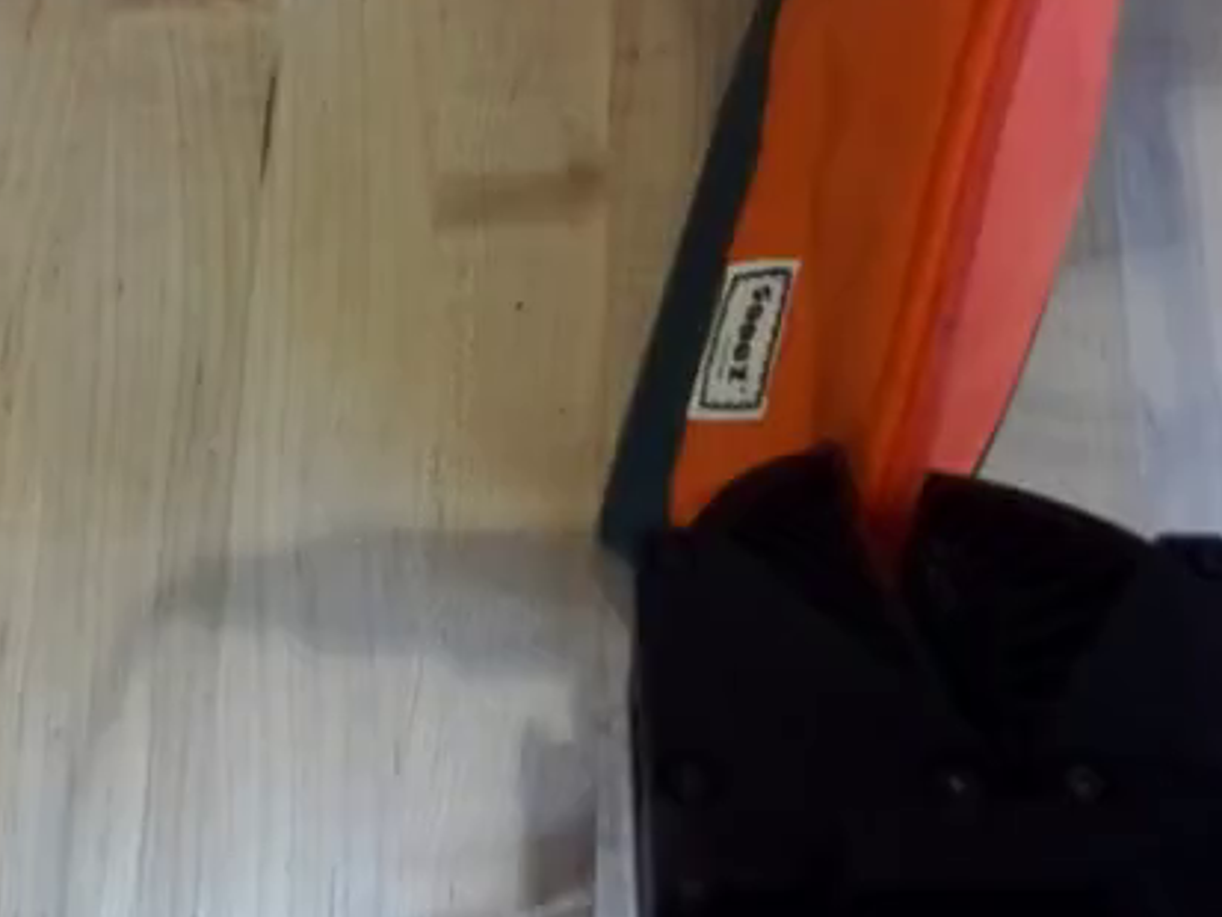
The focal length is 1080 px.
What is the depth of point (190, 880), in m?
0.250
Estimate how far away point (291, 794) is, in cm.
25.5
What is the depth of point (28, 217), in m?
0.282
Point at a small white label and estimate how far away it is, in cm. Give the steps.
Position in the image: (750, 317)
Edge pixels: (724, 419), (762, 261)
Span in pixels = sqrt((762 - 724)**2 + (419 - 261)**2) = 163 px
Real span ~ 3.5 cm
Distance = focal length * real span / span in pixels = 1080 * 3.5 / 163 = 23.2 cm
